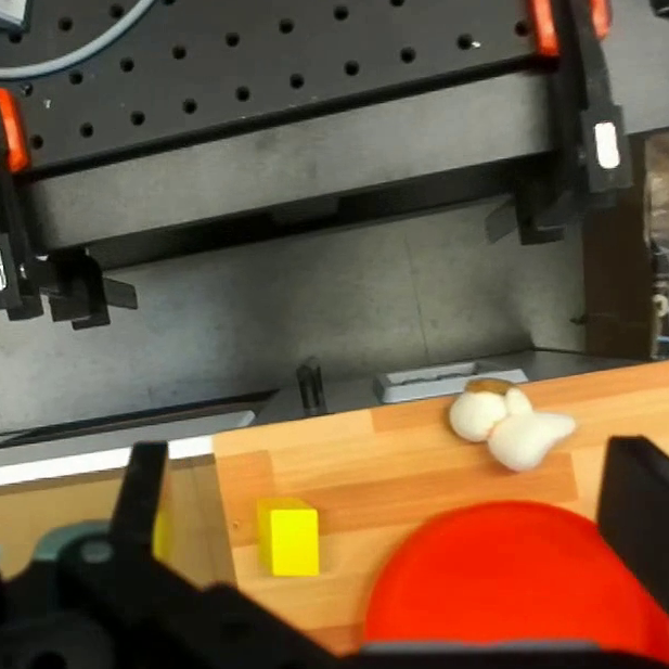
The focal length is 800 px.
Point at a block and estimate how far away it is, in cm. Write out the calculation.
Position in the image: (285, 516)
Edge pixels: (287, 497), (289, 575)
Size in the image = sqrt((289 - 287)^2 + (575 - 497)^2) = 78 px
Real size: about 4.8 cm
Depth = focal length * real size / size in the image = 800 * 4.8 / 78 = 49.2 cm
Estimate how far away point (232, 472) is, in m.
0.523
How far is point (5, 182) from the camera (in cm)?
38.3
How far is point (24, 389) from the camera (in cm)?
115.6
